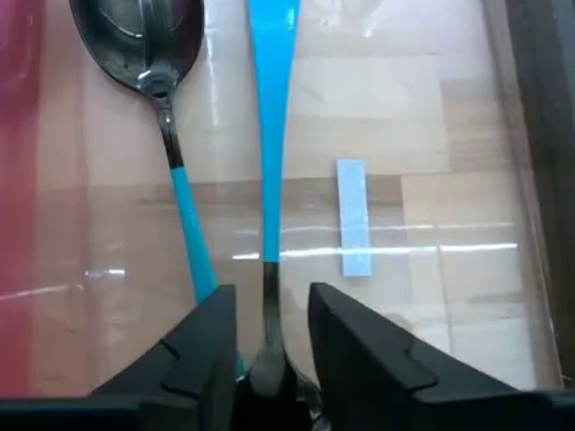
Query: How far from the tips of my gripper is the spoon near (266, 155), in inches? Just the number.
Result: 2.3
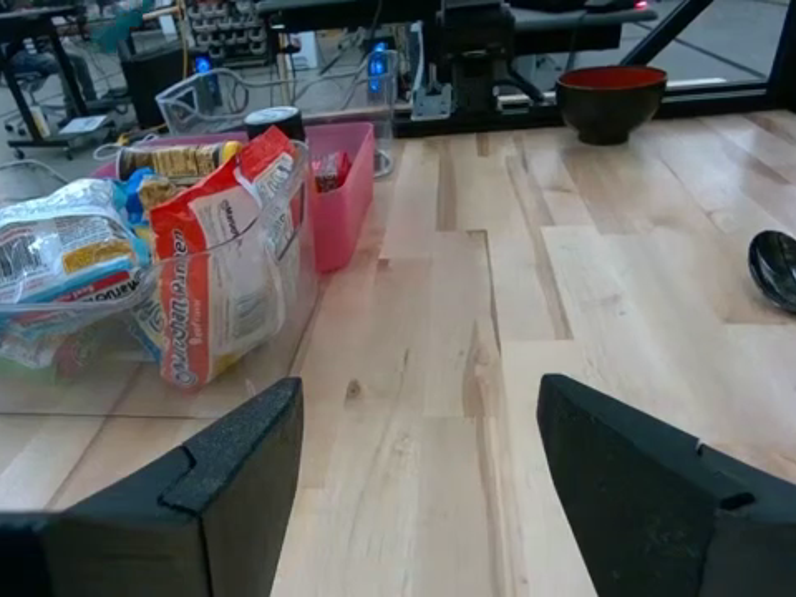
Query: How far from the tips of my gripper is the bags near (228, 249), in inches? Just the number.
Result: 7.0
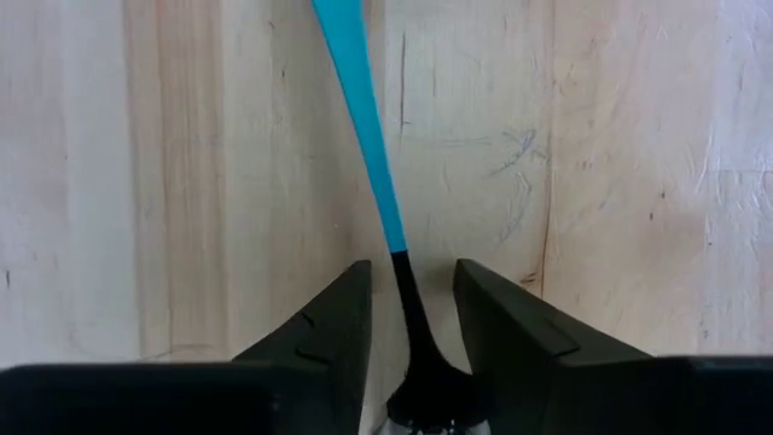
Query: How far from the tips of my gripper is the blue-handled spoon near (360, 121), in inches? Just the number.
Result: 1.9
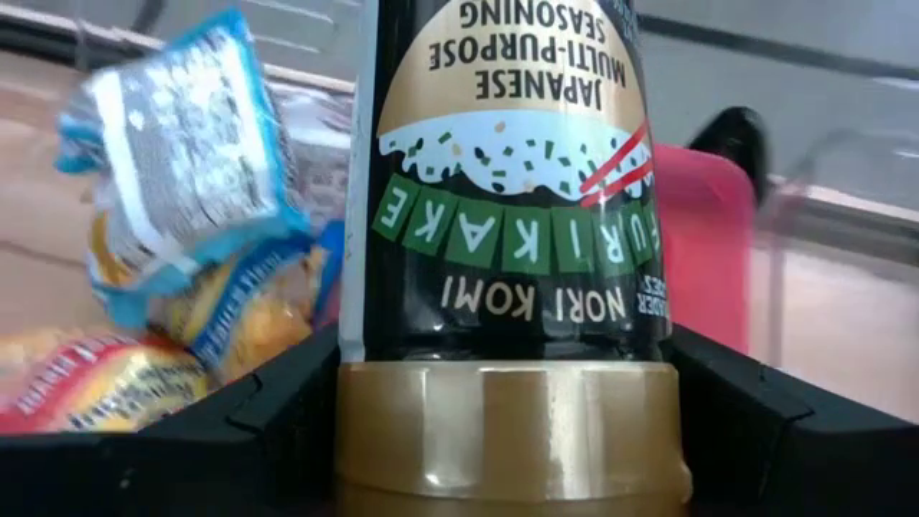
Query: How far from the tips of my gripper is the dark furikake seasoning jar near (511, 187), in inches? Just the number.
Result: 1.8
